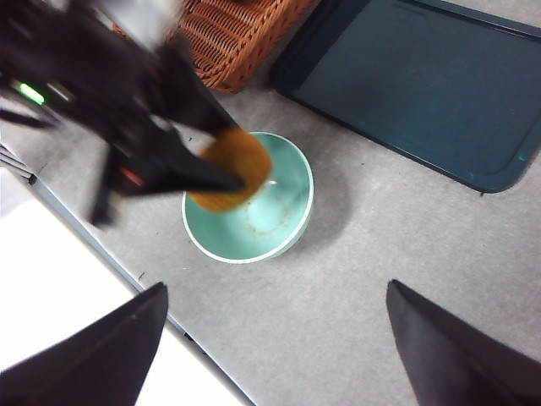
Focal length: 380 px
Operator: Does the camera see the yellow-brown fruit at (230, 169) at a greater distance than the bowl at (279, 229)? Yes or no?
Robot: no
